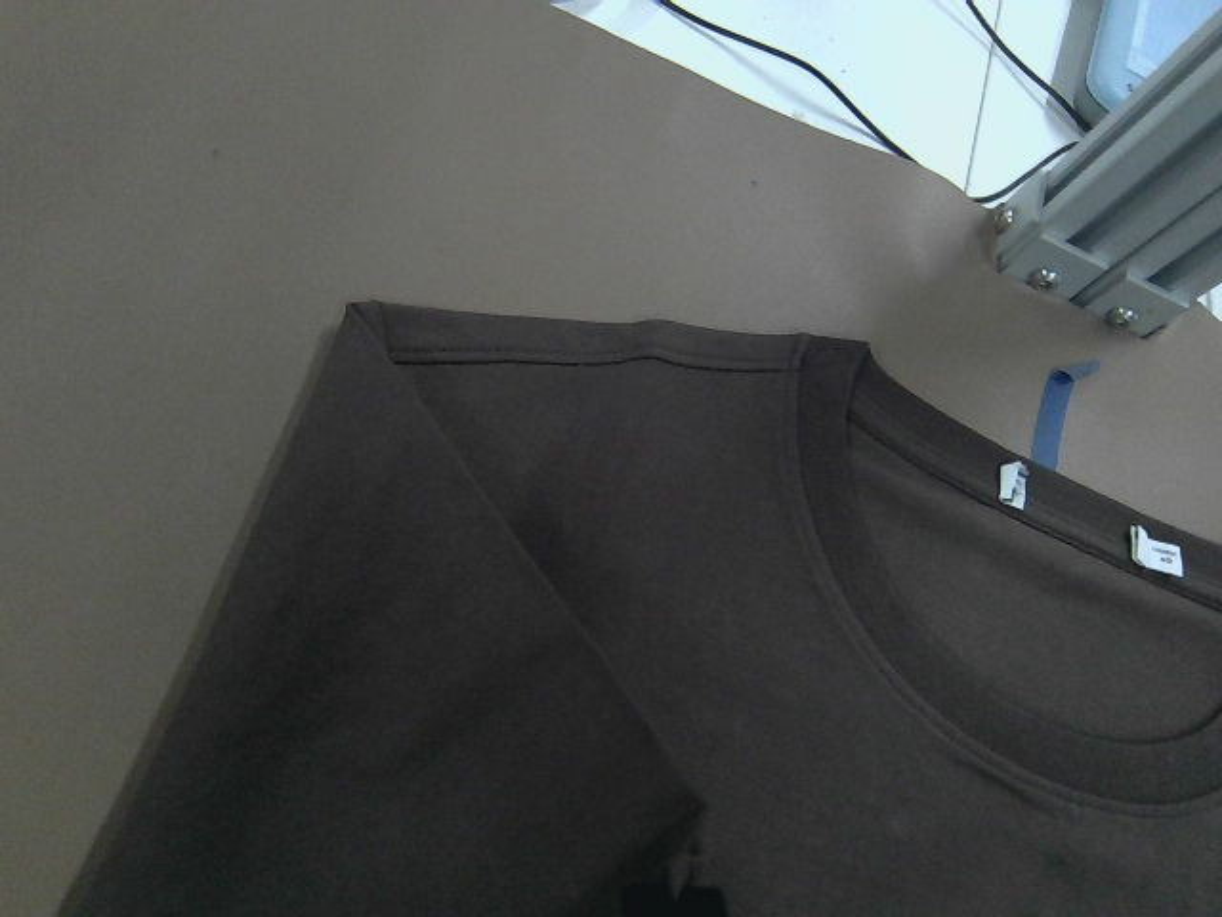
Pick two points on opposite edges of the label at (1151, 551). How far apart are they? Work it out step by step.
True size ≈ 1.9 cm
Endpoints: (1132, 541), (1182, 568)
Apparent size = √((1182 − 1132)² + (568 − 541)²) = 57 px
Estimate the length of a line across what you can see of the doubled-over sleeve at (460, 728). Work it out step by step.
True size ≈ 12.5 cm
Endpoints: (219, 614), (687, 836)
Apparent size = √((687 − 219)² + (836 − 614)²) = 518 px
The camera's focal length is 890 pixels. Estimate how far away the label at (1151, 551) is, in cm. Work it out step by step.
Distance from the camera = focal length × true size / apparent size = 890 × 1.9 / 57 = 29.7 cm
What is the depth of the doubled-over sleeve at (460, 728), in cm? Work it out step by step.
Distance from the camera = focal length × true size / apparent size = 890 × 12.5 / 518 = 21.5 cm
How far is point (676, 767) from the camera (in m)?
0.228
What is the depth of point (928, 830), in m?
0.239
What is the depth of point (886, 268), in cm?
31.3
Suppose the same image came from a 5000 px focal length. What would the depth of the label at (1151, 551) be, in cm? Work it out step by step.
Distance from the camera = focal length × true size / apparent size = 5000 × 1.9 / 57 = 166.7 cm
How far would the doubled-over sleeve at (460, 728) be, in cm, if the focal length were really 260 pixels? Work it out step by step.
Distance from the camera = focal length × true size / apparent size = 260 × 12.5 / 518 = 6.3 cm
